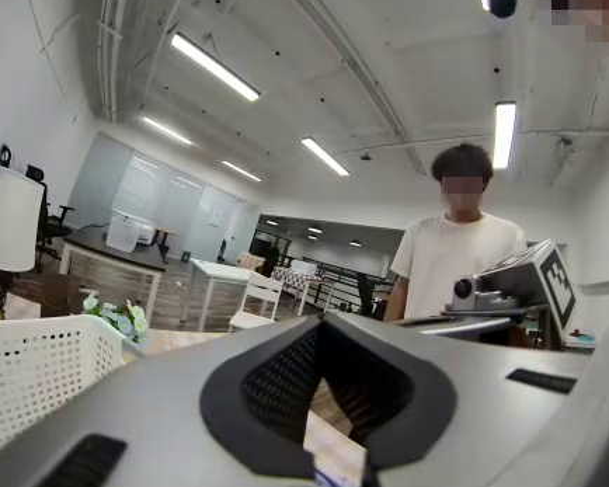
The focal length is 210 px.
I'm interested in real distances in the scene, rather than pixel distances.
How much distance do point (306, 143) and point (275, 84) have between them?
1078 mm

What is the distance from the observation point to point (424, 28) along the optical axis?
108.7 centimetres

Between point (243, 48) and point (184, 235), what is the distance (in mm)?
4402

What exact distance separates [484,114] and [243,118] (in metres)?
4.188

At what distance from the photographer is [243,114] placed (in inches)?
143.78

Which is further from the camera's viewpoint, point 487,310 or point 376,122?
point 376,122

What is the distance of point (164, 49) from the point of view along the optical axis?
210.6 cm

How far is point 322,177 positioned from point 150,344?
5030 millimetres

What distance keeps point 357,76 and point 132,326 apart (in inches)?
106.94

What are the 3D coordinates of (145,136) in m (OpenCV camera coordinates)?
(-3.828, -2.363, 3.920)

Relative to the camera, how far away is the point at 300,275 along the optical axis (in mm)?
4009

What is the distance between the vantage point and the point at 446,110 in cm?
192.0

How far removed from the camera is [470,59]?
45.91 inches

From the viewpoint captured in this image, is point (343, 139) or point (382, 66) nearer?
point (382, 66)

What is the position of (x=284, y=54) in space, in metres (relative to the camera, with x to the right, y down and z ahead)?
(-0.292, -2.355, 1.997)

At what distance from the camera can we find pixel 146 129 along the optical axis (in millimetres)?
3894

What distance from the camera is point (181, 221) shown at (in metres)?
4.904

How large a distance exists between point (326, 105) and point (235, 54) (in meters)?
1.567

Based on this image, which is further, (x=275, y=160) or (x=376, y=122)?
(x=275, y=160)

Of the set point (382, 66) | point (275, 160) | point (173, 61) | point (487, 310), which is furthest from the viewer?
point (275, 160)

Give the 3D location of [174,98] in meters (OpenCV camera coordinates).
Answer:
(-2.900, -3.017, 3.514)

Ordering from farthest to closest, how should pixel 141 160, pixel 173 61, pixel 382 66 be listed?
pixel 141 160
pixel 173 61
pixel 382 66

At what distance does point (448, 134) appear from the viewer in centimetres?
230.7
